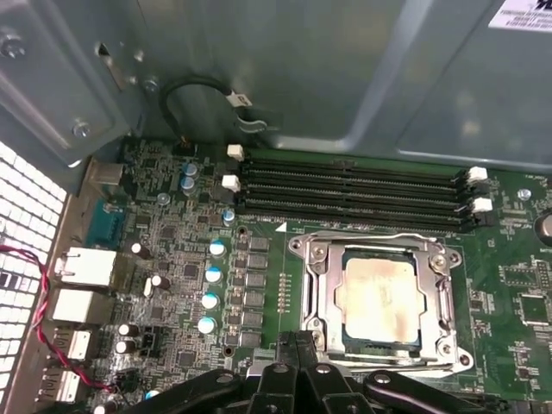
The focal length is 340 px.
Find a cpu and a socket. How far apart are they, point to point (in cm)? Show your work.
Cpu: pixel (379, 297), depth ~ 18.3 cm
Socket: pixel (321, 285), depth ~ 18.6 cm
Offset in the image plane ~ 3.2 cm
Depth offset = 18.6 - 18.3 = 0.3 cm
Distance = sqrt(offset in the image plane**2 + depth offset**2) = sqrt(3.2**2 + 0.3**2) = 3.2 cm
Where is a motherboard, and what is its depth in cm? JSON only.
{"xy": [173, 285], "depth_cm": 18.8}
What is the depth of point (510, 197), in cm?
21.8
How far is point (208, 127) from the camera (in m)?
0.205
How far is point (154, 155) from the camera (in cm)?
21.6
